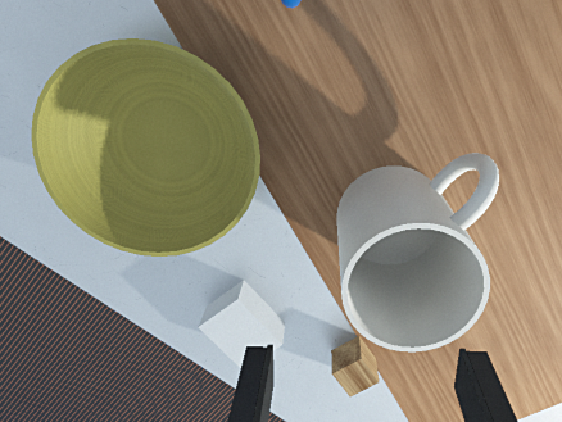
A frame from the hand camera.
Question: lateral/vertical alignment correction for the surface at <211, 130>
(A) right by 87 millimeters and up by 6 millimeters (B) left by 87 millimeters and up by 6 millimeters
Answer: B

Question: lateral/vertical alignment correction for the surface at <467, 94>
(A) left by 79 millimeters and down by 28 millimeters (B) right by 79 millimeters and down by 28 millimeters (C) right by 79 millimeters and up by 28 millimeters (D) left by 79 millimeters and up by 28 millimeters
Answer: C

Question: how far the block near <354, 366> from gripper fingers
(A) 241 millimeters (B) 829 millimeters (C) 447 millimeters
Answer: A

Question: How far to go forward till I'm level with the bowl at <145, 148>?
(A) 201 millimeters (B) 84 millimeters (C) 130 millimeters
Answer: A

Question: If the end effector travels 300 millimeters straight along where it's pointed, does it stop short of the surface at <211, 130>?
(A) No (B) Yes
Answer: A

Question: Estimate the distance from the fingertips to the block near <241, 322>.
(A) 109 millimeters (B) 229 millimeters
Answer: B

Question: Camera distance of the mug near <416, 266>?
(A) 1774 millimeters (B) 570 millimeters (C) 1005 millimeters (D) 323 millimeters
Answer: D

